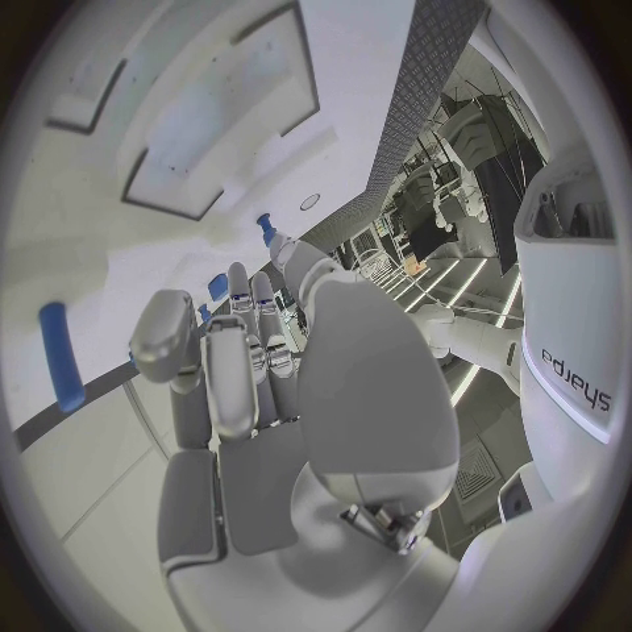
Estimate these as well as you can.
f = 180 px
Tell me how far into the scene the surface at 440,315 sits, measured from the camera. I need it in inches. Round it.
15in from the camera.
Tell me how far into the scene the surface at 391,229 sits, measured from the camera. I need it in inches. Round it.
107in from the camera.
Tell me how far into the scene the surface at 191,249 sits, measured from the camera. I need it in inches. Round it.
4in from the camera.
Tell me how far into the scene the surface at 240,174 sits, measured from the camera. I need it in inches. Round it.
3in from the camera.
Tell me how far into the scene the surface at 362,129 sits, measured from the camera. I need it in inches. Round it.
4in from the camera.
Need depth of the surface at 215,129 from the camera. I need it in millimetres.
Somewhere near 40mm.
